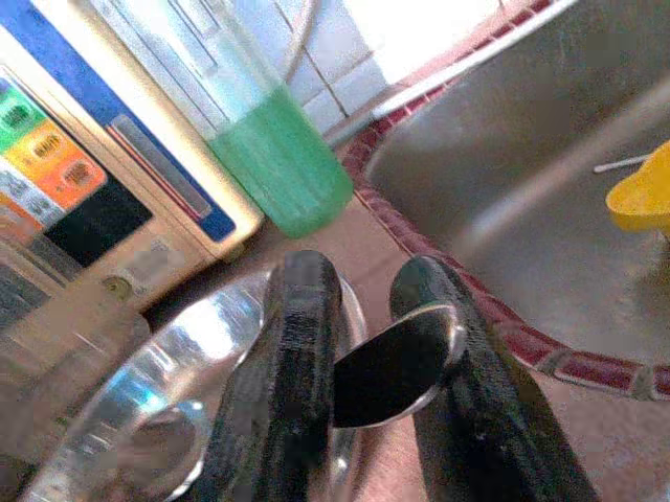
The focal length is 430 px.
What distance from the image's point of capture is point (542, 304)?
309 millimetres

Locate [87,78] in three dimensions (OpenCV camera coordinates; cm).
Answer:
(-13.0, -9.0, 21.4)

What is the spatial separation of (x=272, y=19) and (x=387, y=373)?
39.3cm

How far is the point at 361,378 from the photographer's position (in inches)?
2.88

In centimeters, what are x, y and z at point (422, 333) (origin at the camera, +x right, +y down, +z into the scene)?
(1.4, 1.4, 7.1)

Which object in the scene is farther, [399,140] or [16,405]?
[399,140]

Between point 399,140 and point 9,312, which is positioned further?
point 399,140

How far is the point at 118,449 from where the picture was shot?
19.1 cm

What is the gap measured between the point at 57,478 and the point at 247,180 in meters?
0.172

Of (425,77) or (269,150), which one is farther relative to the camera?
(425,77)

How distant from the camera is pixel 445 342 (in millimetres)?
67

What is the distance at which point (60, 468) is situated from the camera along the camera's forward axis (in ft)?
0.591

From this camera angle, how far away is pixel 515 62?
34.9cm

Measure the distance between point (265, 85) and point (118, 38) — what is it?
0.076 metres

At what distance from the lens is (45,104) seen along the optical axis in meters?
0.215

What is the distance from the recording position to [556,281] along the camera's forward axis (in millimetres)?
317

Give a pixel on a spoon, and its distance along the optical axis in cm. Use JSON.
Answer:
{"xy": [403, 361], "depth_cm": 7.0}

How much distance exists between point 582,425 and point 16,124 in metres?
0.276
